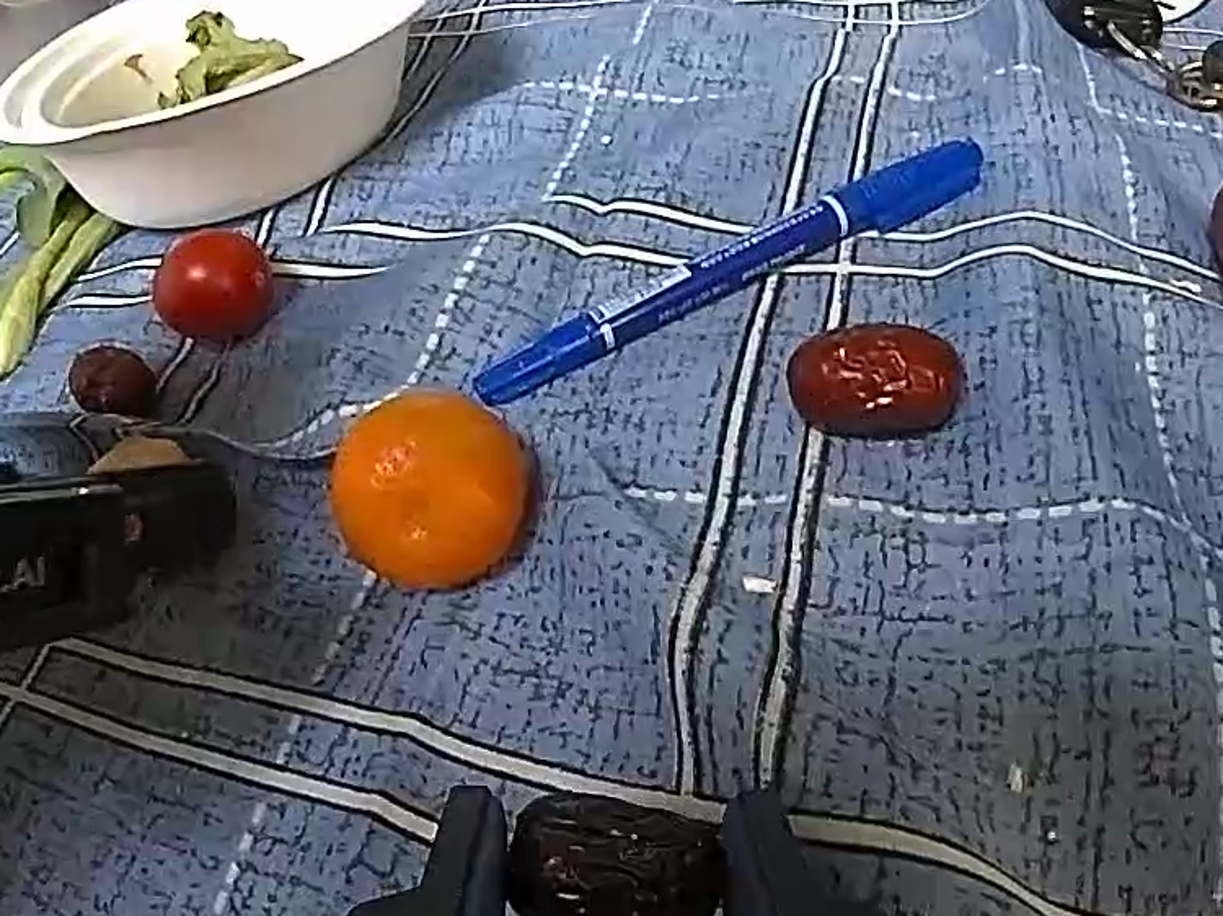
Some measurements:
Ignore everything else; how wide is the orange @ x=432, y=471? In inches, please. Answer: 1.4
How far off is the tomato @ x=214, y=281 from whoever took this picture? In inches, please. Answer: 9.0
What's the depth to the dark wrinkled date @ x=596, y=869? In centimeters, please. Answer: 11.3
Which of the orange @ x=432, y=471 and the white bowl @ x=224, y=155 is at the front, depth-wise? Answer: orange
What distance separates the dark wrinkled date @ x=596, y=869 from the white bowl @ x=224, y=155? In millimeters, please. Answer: 224
